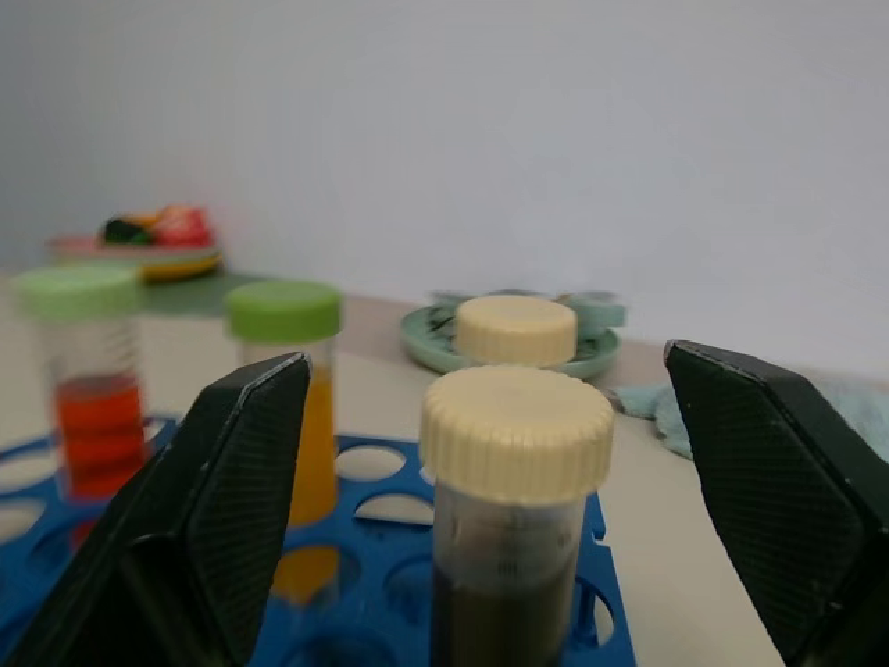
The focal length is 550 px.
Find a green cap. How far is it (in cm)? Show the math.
Position in the image: (272, 311)
Edge pixels: (228, 311), (339, 311)
Span in pixels = 339 - 228 = 111 px
Physical span ≈ 3.1 cm
Depth = focal length * physical span / span in pixels = 550 * 3.1 / 111 = 15.4 cm
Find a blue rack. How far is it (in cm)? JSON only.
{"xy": [375, 626], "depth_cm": 13.2}
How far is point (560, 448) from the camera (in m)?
0.079
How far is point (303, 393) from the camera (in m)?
0.096
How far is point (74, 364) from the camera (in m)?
0.163
